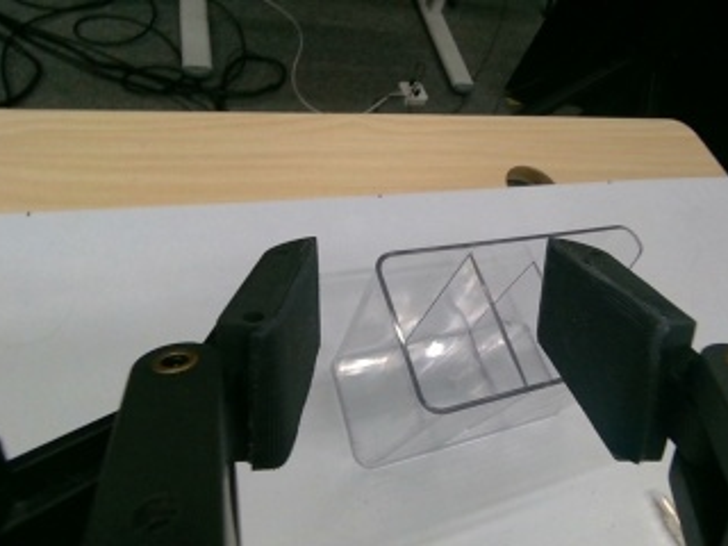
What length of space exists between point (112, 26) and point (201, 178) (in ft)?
4.058

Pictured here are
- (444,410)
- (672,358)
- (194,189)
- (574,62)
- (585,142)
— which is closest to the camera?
(672,358)

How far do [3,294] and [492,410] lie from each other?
0.234m

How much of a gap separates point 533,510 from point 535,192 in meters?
0.222

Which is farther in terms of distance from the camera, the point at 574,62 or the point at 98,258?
the point at 574,62

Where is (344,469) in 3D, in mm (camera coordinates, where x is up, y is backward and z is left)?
(-95, -239, 9)

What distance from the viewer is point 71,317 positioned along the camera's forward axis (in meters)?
0.250

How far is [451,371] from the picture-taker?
0.276m

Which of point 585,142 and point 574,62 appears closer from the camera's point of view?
point 585,142

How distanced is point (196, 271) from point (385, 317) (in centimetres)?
13.4

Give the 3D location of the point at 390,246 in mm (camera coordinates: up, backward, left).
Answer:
(16, -312, -17)

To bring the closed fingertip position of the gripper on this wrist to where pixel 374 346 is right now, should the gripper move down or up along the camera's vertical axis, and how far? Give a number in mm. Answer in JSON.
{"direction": "down", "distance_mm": 23}

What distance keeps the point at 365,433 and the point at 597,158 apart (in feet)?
1.120

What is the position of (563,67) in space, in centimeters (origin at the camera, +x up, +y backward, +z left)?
(54.0, -125.6, -52.2)

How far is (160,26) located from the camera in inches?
52.61

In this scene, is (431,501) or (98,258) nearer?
(431,501)

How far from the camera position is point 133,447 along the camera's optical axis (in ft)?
0.191

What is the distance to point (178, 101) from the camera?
1.220m

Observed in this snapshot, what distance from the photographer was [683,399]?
0.238ft

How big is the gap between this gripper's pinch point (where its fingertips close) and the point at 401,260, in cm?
7.2

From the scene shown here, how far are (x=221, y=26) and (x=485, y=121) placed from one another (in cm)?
121.4

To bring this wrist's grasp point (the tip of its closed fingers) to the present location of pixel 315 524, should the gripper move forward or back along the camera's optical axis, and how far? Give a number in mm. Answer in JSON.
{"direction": "forward", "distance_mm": 112}

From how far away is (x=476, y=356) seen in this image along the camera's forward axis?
0.284 m

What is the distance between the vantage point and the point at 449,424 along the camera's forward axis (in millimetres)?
181

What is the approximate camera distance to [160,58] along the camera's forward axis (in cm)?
127.7

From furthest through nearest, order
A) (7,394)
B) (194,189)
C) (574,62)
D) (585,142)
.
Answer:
(574,62) > (585,142) > (194,189) > (7,394)

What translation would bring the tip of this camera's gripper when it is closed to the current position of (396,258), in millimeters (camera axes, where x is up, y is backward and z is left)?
(13, -70, 5)
